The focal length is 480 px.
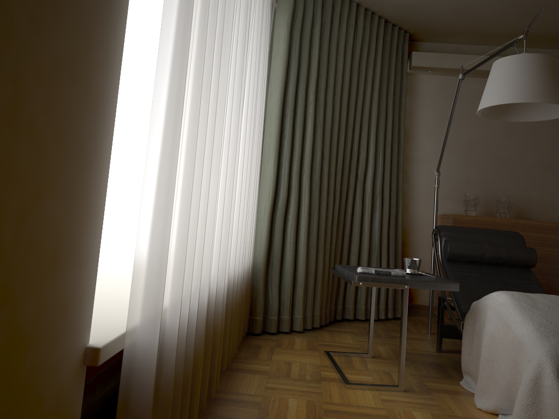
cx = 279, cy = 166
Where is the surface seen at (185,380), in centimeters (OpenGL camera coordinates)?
(-28, -64, -144)

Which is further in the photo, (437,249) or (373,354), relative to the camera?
(437,249)

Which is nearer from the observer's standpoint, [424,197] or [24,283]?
[24,283]

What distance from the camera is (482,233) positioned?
3.28 meters

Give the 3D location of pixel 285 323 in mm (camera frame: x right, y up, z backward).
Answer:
(38, -1032, -3166)

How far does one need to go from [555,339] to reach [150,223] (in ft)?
5.31

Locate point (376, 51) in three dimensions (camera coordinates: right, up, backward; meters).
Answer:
(0.80, 0.95, -3.98)

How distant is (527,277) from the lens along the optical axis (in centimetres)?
304

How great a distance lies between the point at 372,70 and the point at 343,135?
654mm

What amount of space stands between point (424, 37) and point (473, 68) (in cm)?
131

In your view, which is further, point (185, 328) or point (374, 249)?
point (374, 249)

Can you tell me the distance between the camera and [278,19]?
327cm

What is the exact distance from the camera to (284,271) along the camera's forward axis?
3.22 meters

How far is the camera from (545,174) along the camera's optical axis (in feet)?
14.0

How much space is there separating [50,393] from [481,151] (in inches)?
164

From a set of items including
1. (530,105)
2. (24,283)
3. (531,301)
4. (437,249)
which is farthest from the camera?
(437,249)

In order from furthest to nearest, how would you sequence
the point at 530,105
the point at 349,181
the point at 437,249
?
1. the point at 437,249
2. the point at 349,181
3. the point at 530,105

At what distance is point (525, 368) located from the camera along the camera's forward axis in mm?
1830

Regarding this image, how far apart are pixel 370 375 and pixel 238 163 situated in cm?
128

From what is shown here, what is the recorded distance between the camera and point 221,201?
73.5 inches

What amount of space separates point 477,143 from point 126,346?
3.99 m

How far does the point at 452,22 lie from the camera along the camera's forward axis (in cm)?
399

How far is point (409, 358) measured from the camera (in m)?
2.84
